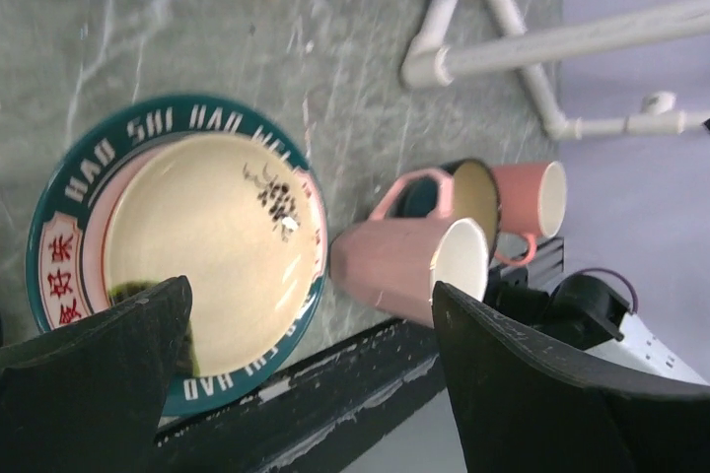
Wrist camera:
How far in the gripper's pointing direction does the plate seen at (158, 122) lie beyond the fingertips in inches?
Answer: 4.9 in
From the tips of the fingers, how far forward along the approach axis is the pink mug seen at (393, 255) in inches?
Answer: 4.2 in
Operator question: is the plate seen at (158, 122) to the gripper's left in this view?
Answer: yes
Need the left-right offset of the pink mug seen at (393, 255) wrt the fingertips. Use inches.
Answer: 2.1 in right
